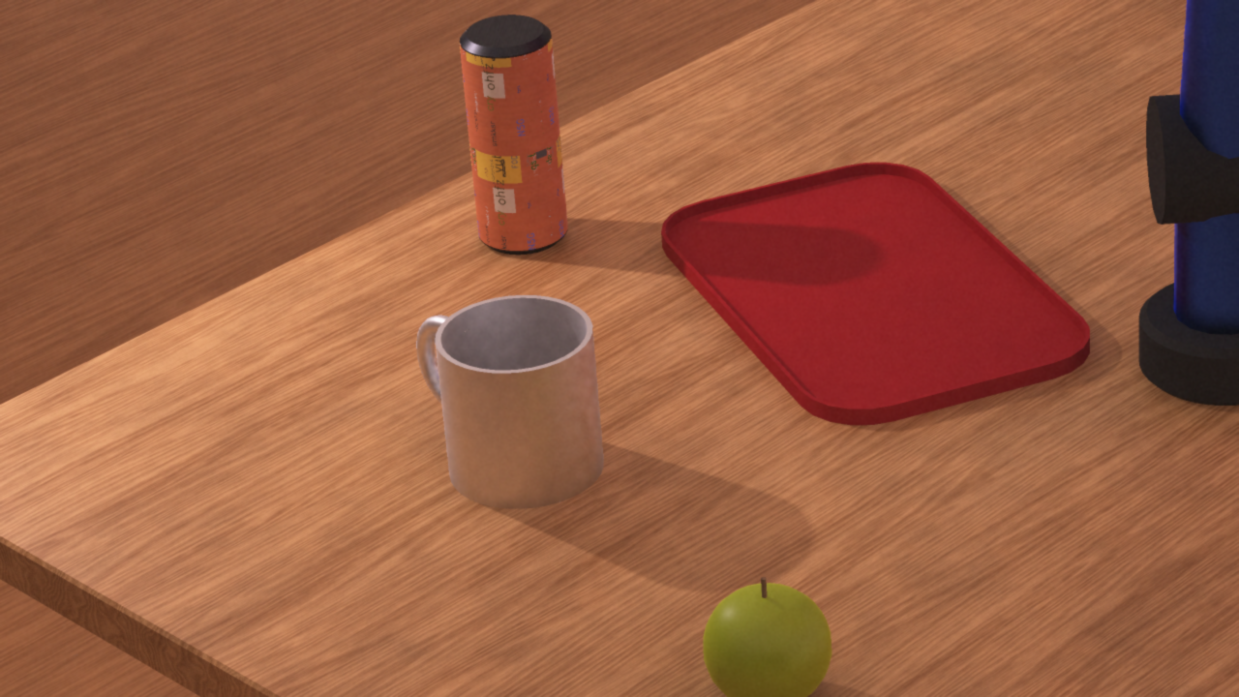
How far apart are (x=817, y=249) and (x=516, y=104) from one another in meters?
0.194

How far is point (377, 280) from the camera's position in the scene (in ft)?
6.845

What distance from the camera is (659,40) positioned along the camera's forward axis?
4.422 m

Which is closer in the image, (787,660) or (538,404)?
(787,660)

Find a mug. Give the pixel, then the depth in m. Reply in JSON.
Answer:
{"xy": [516, 399], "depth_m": 1.825}

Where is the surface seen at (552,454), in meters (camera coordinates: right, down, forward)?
(-0.035, 0.055, 1.845)

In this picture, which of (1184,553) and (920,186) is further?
(920,186)

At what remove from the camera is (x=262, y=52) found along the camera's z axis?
14.668ft

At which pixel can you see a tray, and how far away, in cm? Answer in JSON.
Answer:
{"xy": [873, 293], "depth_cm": 202.5}

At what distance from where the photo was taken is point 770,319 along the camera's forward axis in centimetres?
200.7

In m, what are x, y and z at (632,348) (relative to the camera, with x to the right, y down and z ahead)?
(0.007, 0.000, 1.996)

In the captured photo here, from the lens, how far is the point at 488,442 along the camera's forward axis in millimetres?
1841

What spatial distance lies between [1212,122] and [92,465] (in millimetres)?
621

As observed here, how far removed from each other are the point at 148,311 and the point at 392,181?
1.231 feet

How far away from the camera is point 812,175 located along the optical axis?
2.142 m

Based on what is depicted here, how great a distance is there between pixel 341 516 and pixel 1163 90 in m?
0.659

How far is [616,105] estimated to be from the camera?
226.9 centimetres

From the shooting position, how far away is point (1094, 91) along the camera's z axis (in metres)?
2.239
